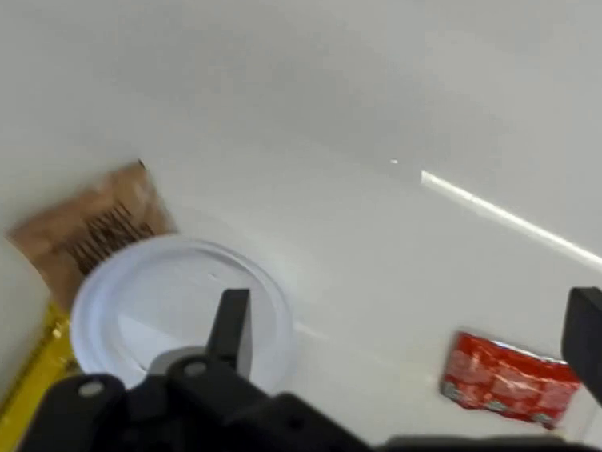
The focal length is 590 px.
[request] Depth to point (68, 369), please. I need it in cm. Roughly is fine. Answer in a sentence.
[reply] It's about 26 cm away.
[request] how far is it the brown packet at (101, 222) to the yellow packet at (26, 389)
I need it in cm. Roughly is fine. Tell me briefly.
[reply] roughly 8 cm
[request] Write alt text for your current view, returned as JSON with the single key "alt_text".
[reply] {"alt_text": "Black robotic gripper above a shiny white surface with a translucent round lid, a brown packet, a yellow wrapper and a red packet."}
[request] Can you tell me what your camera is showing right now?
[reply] A black gripper is over a glossy white surface with a round, whitish plastic lid, a brown packet and a yellow wrapper on the left, and a shiny red packet at the lower right.
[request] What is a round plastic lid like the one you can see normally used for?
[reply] Covering a container
